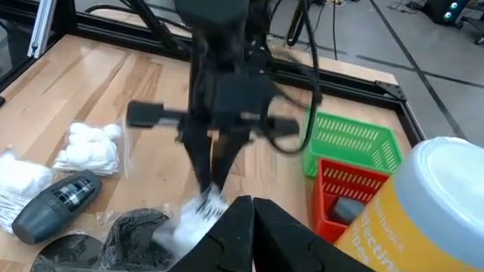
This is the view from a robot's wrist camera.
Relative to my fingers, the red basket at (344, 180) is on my right.
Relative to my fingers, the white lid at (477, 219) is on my right.
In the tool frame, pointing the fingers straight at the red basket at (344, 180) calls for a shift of 17 centimeters to the right and 15 centimeters down.
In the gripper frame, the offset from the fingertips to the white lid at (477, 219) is 15 centimeters to the right, 5 centimeters down and 8 centimeters forward.
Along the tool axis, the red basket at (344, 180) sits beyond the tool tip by 33 centimeters.
